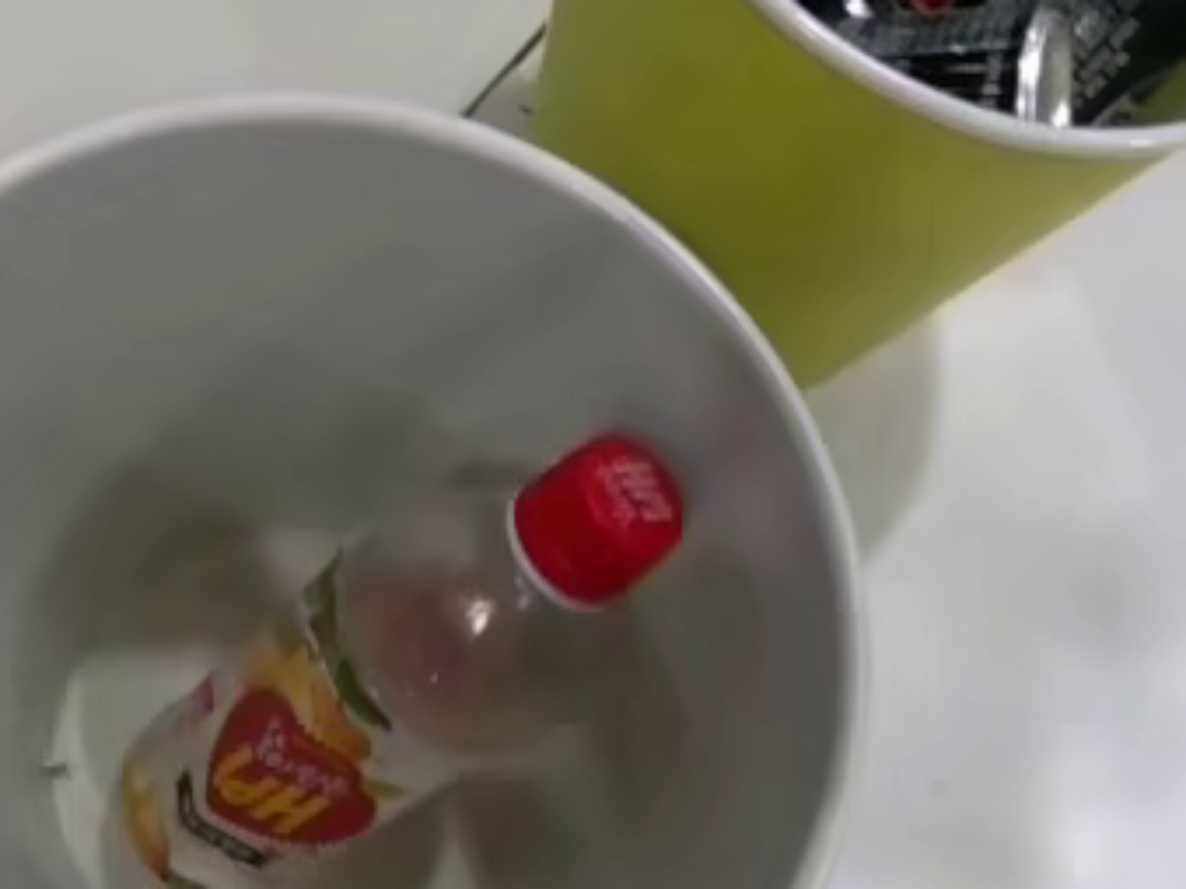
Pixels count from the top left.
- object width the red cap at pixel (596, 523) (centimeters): 3.7
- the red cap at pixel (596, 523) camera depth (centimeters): 30.3
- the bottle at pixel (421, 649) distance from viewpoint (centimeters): 31.7
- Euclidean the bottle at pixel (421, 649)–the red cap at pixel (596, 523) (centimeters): 5.1
